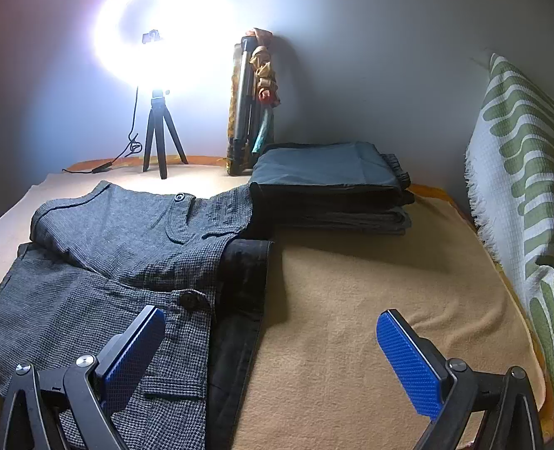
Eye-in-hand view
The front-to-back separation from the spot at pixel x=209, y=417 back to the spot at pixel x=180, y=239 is 6.5 in.
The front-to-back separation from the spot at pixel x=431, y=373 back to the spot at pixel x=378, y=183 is 10.3 in.
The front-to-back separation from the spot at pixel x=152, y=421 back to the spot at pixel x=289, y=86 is 14.9 in.
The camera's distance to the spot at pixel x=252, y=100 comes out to 18.7 in.
